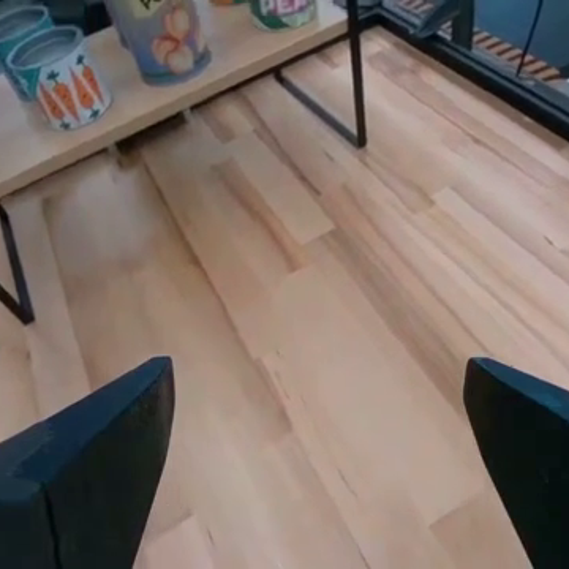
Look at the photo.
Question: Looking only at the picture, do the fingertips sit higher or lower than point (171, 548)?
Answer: higher

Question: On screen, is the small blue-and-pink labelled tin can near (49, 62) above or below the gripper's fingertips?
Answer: above

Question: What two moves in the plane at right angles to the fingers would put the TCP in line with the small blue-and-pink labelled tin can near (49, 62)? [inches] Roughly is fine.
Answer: left: 8 inches; up: 3 inches

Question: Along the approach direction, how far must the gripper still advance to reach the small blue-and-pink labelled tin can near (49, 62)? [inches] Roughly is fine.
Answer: 13 inches

